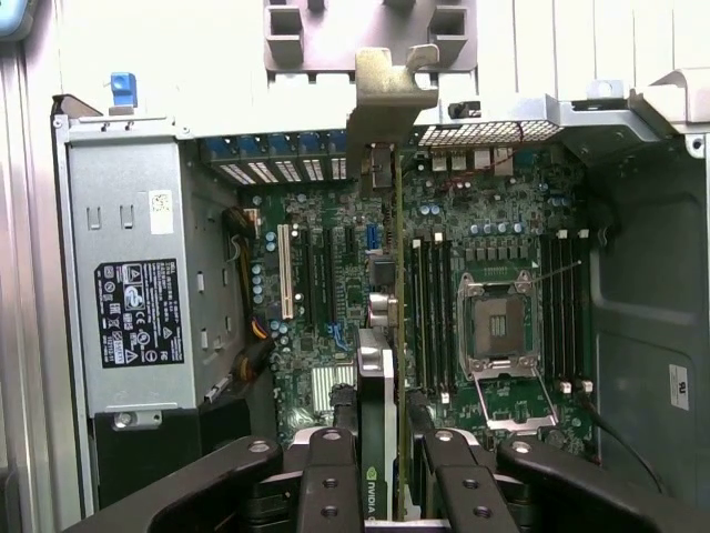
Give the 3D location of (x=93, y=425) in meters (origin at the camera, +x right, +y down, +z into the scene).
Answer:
(-0.159, 0.094, 0.265)

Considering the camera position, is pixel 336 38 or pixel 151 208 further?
pixel 336 38

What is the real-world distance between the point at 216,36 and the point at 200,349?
31.7 cm

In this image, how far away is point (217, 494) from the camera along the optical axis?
0.286 feet

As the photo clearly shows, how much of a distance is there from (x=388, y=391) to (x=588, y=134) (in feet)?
0.954

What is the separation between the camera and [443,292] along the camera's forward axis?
41.4 cm

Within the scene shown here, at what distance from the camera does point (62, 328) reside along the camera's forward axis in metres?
0.426

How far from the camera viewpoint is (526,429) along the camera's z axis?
36.6 cm

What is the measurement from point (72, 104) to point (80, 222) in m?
0.074

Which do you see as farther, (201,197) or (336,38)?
(336,38)

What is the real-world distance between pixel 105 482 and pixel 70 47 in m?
0.405

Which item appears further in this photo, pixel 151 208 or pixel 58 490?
pixel 58 490

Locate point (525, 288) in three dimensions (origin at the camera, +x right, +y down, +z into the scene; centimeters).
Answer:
(16.3, 1.5, 41.4)

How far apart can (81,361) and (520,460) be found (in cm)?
26.2

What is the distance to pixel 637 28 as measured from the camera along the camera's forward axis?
435 mm

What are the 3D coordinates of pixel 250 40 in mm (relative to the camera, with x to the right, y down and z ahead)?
(-102, -227, 426)

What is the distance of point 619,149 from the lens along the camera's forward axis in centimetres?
31.5

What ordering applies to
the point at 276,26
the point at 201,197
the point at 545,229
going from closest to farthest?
the point at 201,197
the point at 276,26
the point at 545,229

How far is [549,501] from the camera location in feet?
0.305

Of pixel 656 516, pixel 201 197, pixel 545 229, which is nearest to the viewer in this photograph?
pixel 656 516

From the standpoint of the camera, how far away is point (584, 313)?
41.9 cm

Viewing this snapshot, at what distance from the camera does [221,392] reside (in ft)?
1.018

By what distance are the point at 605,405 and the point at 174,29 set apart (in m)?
0.551
